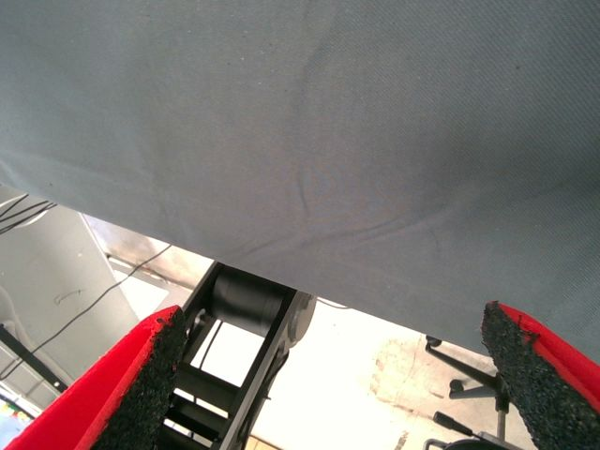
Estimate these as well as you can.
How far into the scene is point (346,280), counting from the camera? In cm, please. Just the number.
25.2
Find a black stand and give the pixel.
(248,320)
